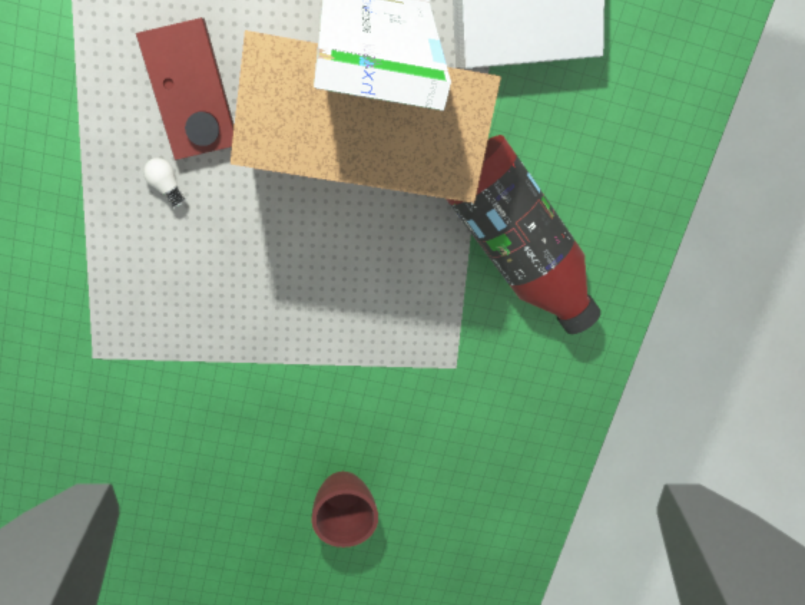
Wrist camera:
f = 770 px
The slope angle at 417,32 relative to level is 70°.
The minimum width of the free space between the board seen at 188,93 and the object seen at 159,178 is 0.6 centimetres.
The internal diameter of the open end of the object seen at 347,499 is 4.5 centimetres.
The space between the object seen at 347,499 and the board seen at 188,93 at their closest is 26.4 centimetres.
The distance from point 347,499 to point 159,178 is 29.5 centimetres.
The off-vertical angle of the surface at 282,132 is 90°.
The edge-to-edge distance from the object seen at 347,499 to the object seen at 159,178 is 24.0 centimetres.
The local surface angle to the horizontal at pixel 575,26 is 0°.
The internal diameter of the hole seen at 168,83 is 0.7 centimetres.
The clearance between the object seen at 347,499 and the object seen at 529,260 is 18.9 centimetres.
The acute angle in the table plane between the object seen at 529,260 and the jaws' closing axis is 53°.
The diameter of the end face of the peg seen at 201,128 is 2.2 centimetres.
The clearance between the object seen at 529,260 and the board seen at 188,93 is 13.8 centimetres.
